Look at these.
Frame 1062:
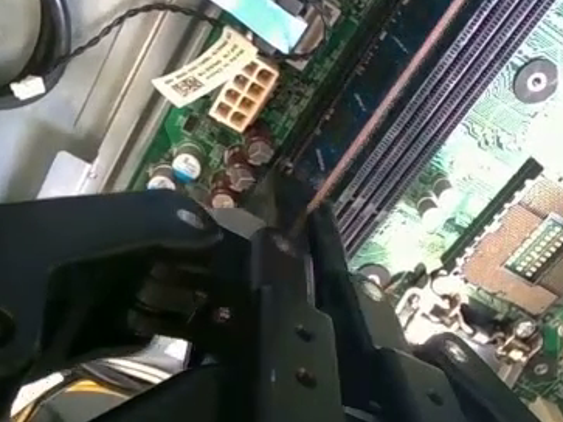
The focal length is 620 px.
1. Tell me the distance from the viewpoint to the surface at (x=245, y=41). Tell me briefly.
That's 0.145 m.
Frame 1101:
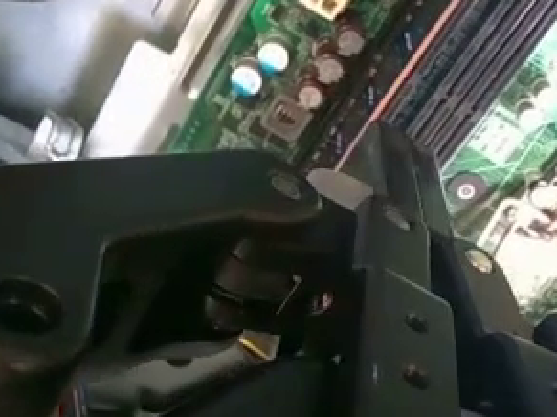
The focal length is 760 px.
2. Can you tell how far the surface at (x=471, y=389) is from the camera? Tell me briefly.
It's 0.096 m away.
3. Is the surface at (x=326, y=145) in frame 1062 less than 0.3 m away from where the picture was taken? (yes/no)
yes
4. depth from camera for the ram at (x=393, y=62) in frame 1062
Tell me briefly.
Depth: 0.144 m.
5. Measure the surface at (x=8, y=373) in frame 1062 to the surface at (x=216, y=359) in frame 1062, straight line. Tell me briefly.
0.045 m
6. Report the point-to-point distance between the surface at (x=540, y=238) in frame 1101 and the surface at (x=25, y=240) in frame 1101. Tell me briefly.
Straight line: 0.175 m.
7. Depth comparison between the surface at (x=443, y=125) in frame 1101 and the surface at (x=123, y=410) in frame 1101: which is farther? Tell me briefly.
The surface at (x=123, y=410) in frame 1101 is deeper.
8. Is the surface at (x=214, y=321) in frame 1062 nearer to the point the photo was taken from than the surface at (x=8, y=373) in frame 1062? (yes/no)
no
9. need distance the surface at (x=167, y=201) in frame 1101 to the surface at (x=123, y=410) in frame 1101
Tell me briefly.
Around 0.212 m, point to point.
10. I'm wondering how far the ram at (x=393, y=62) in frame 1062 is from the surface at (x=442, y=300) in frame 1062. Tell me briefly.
It comes to 0.085 m.
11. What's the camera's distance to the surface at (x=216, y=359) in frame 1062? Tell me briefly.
It's 0.105 m away.
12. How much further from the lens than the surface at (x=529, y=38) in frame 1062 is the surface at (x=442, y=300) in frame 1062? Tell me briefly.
Something like 0.035 m.
